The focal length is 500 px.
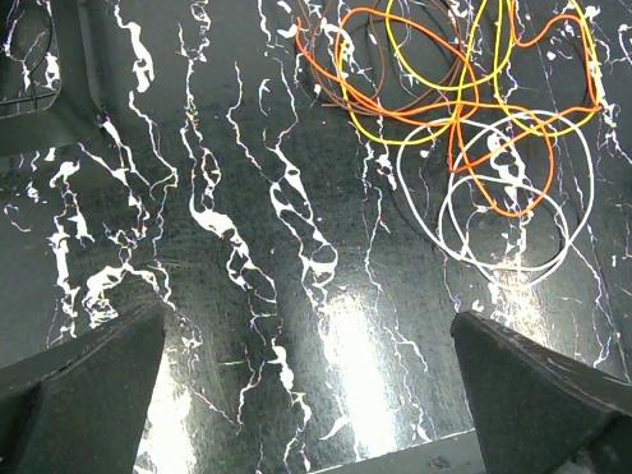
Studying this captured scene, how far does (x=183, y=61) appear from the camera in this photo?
354 millimetres

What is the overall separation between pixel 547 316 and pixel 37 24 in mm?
412

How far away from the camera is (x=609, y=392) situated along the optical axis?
0.275ft

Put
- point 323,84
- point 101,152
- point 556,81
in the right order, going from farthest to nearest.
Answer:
point 556,81
point 323,84
point 101,152

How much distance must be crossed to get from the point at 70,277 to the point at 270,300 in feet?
0.423

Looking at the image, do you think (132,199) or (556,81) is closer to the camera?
(132,199)

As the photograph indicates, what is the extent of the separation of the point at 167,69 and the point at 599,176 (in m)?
0.329

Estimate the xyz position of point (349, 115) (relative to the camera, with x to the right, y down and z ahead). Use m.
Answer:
(0.024, -0.087, 0.362)

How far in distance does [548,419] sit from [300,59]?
0.323 metres

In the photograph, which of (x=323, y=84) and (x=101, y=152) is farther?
(x=323, y=84)

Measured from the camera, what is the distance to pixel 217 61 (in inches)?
14.06

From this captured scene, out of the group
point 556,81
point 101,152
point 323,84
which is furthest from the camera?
point 556,81

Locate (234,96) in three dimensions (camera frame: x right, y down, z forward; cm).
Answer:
(-5.8, -9.9, 35.4)

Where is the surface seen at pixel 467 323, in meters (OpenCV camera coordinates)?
(0.043, 0.024, 0.139)

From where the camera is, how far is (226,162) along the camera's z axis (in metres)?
0.345

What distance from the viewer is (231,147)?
13.67 inches

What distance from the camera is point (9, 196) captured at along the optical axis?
0.323m

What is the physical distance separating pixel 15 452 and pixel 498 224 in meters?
0.342

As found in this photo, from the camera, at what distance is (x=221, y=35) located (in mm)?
361

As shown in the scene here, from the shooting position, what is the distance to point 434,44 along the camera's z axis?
1.250 ft

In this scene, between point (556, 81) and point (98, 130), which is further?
point (556, 81)

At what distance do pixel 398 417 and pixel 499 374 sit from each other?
0.230m

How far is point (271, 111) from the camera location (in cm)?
35.5
